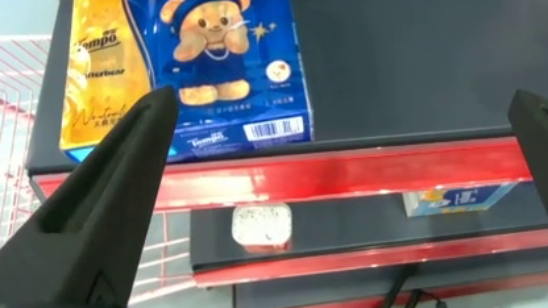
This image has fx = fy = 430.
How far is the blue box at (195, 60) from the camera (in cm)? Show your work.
Actual size ≈ 15.3 cm
Edge pixels: (67, 76), (298, 48)
Apparent size = √((298 − 67)² + (76 − 48)²) = 233 px
Distance = focal length × actual size ÷ apparent size = 430 × 15.3 ÷ 233 = 28.2 cm
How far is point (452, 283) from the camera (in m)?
1.044
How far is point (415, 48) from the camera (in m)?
0.342
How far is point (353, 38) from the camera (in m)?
0.345
